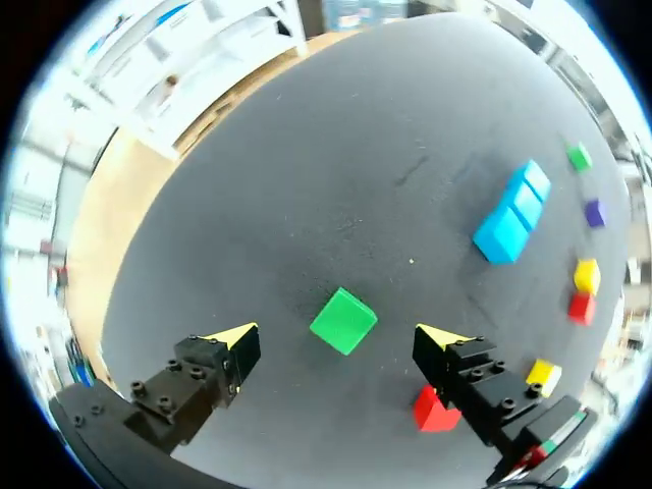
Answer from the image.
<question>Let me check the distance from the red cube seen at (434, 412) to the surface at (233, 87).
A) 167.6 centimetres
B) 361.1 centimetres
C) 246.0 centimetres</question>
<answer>A) 167.6 centimetres</answer>
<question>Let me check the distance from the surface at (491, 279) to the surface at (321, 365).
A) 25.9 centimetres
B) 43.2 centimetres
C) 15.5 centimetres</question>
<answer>C) 15.5 centimetres</answer>
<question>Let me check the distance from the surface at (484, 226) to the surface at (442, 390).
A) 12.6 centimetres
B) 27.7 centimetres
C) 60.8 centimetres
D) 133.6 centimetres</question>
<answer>A) 12.6 centimetres</answer>
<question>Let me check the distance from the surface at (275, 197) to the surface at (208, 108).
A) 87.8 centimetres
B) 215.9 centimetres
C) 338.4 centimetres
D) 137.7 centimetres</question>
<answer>D) 137.7 centimetres</answer>
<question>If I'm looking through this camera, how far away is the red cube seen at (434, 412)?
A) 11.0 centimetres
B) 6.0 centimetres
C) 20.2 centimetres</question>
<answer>A) 11.0 centimetres</answer>
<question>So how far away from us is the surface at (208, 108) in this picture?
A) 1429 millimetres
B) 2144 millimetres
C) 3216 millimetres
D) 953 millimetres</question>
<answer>D) 953 millimetres</answer>
